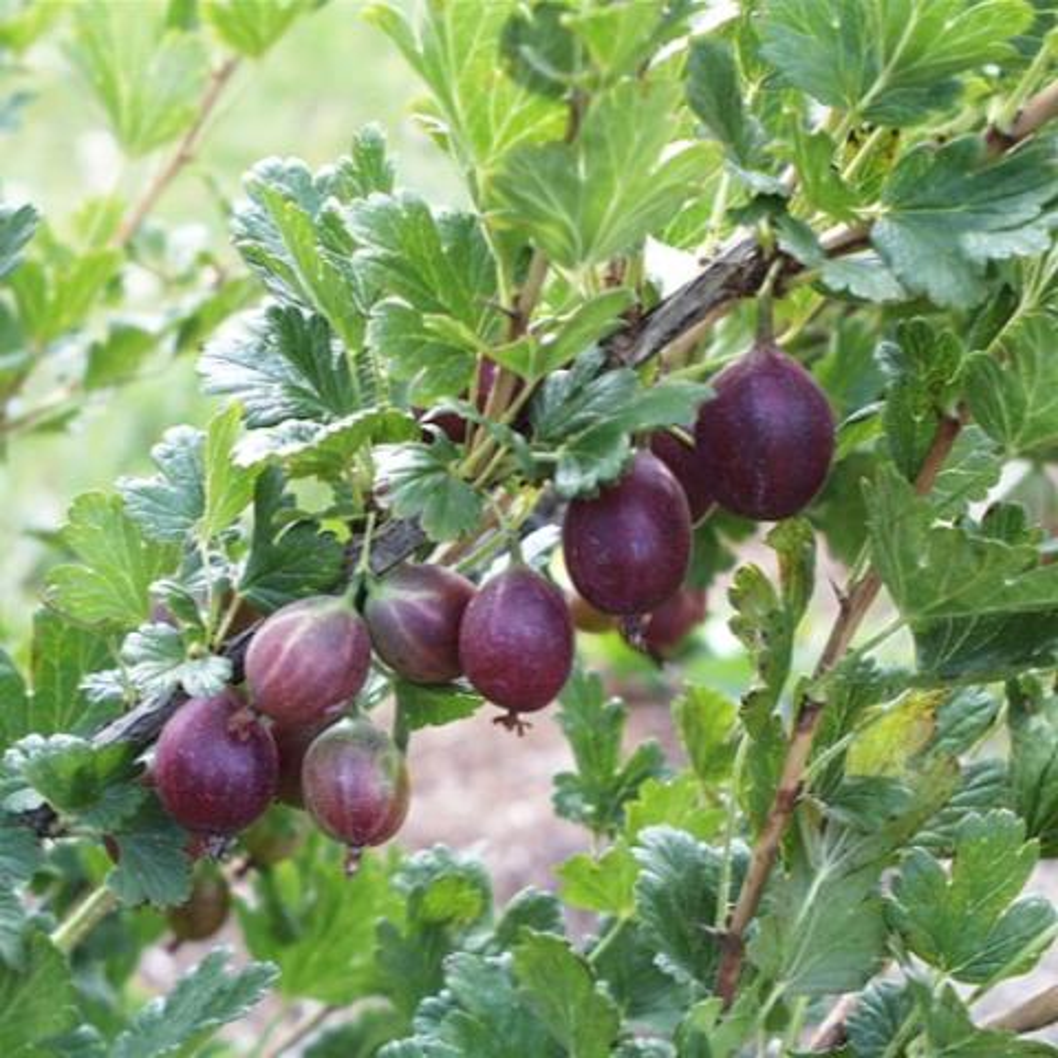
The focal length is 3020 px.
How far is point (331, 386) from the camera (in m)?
0.431
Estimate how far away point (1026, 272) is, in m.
0.432
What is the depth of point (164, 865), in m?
0.452
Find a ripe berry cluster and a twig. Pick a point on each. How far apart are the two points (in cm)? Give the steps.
Ripe berry cluster: pixel (486, 622), depth ≈ 41.2 cm
Twig: pixel (805, 739), depth ≈ 43.3 cm
Difference in the image plane ≈ 4.9 cm
Depth difference = 43.3 - 41.2 = 2.1 cm
Distance = √(difference in the image plane² + depth difference²) = √(4.9² + 2.1²) = 5.3 cm
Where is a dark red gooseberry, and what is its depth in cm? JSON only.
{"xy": [765, 437], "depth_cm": 41.7}
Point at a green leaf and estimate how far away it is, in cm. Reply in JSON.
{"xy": [605, 177], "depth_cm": 38.4}
